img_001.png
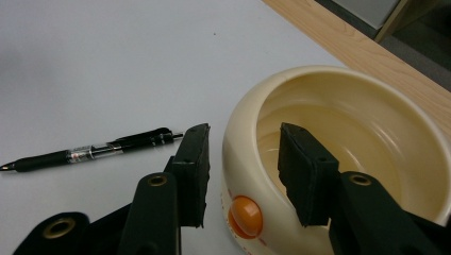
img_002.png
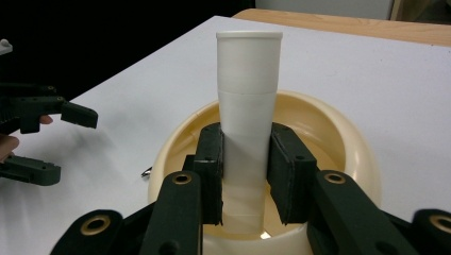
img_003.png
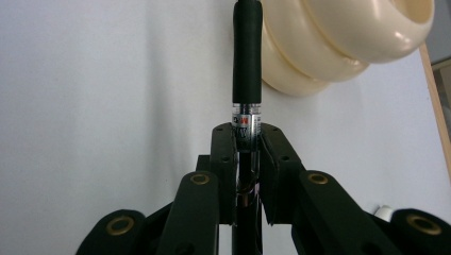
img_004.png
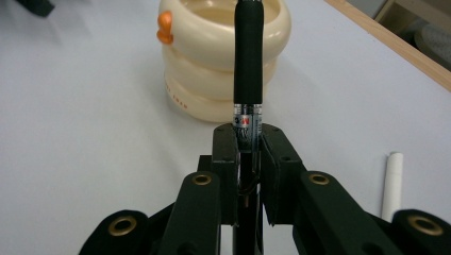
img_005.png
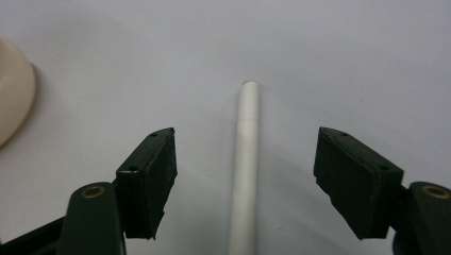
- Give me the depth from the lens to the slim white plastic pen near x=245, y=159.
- 13.2 cm
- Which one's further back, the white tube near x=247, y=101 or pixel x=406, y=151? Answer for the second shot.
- pixel x=406, y=151
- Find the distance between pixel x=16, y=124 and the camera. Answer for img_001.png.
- 20.9 cm
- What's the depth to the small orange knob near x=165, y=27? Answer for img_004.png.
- 15.6 cm
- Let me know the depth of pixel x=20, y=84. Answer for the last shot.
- 14.8 cm
